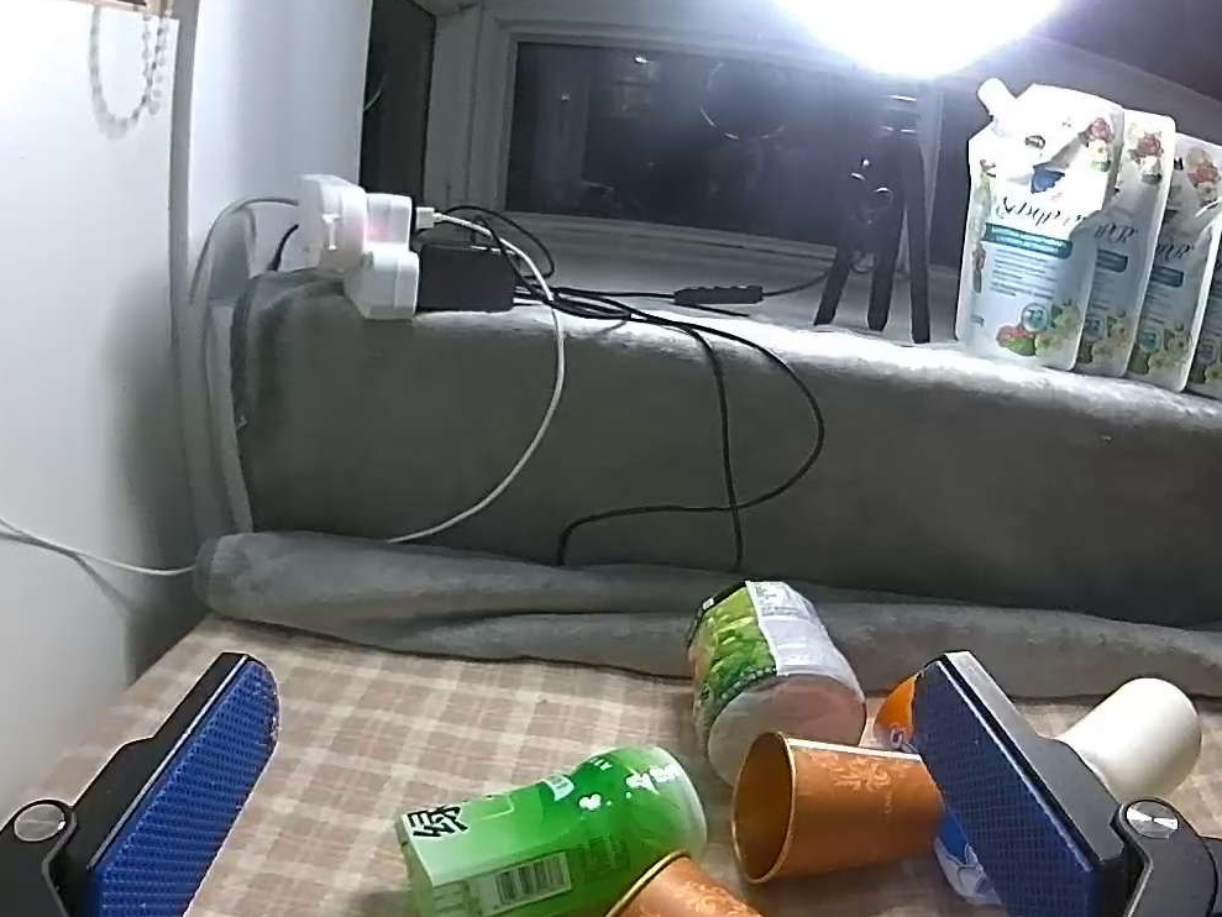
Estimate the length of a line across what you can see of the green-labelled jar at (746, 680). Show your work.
Real size ≈ 7.6 cm
Endpoints: (693, 699), (840, 649)
Size in pixels = √((840 - 693)² + (699 - 649)²) = 155 px
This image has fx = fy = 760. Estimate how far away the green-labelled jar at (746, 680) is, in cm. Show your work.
Depth = focal length × real size / size in pixels = 760 × 7.6 / 155 = 37.3 cm
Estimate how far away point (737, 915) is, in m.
0.228
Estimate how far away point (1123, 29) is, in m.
0.968
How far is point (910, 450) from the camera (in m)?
0.445
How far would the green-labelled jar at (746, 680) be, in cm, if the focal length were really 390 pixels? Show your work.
Depth = focal length × real size / size in pixels = 390 × 7.6 / 155 = 19.1 cm
